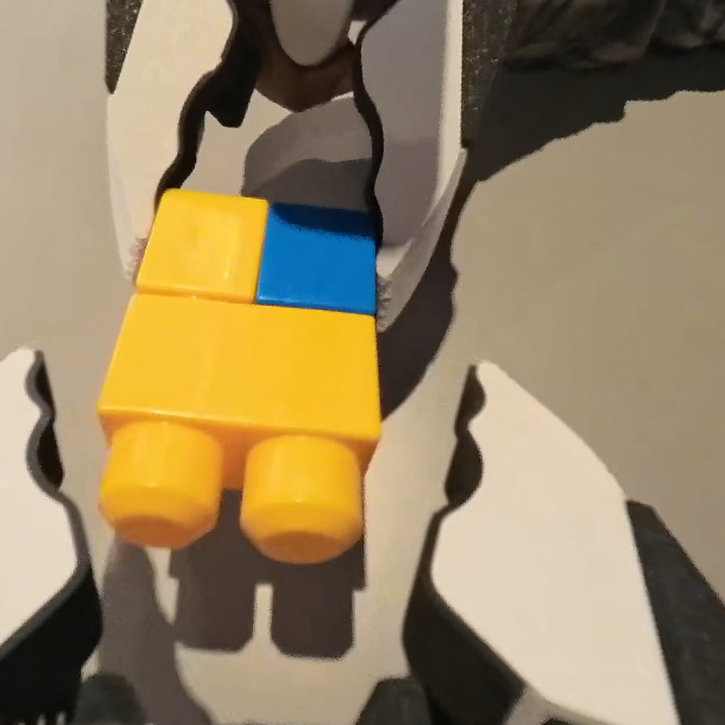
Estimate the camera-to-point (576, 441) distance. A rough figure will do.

4 inches

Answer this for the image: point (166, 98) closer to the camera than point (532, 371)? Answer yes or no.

yes

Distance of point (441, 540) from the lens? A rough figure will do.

3 inches

